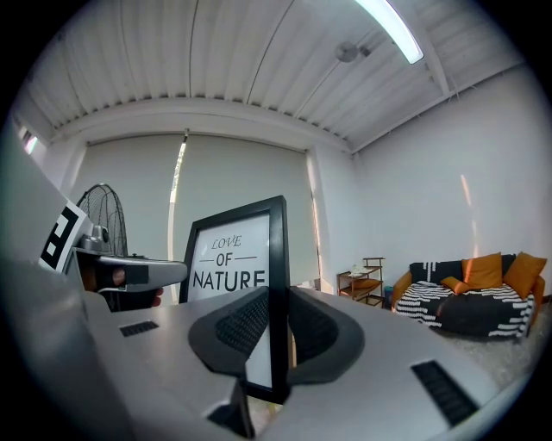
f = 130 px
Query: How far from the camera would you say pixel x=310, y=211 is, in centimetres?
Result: 205.2 centimetres
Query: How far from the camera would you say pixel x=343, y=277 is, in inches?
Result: 64.5 inches
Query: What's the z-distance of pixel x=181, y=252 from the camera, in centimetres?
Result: 124.6 centimetres
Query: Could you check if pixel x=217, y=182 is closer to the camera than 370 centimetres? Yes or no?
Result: yes
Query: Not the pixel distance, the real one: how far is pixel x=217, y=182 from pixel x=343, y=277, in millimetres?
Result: 2127 millimetres
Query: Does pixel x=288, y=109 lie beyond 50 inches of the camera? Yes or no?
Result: yes
